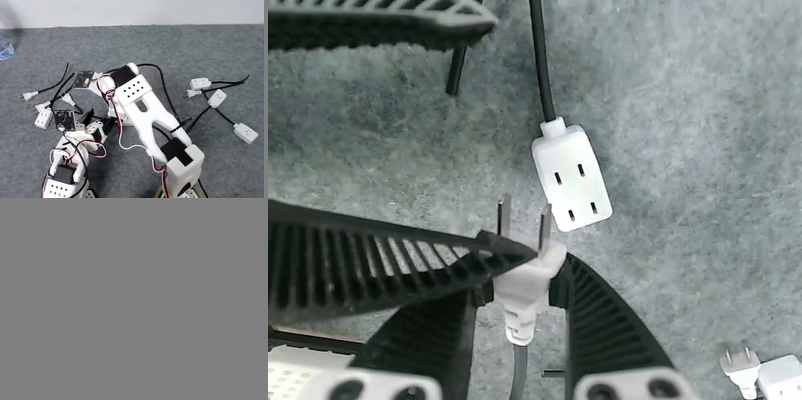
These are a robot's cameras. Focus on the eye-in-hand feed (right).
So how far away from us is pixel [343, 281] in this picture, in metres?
0.078 metres.

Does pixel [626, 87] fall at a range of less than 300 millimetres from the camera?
Yes.

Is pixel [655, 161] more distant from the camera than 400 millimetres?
No.

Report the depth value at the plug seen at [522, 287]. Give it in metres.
0.113 metres.

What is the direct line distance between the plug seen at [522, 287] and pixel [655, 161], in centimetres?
12.0 centimetres.

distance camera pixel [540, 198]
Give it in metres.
0.211 metres.

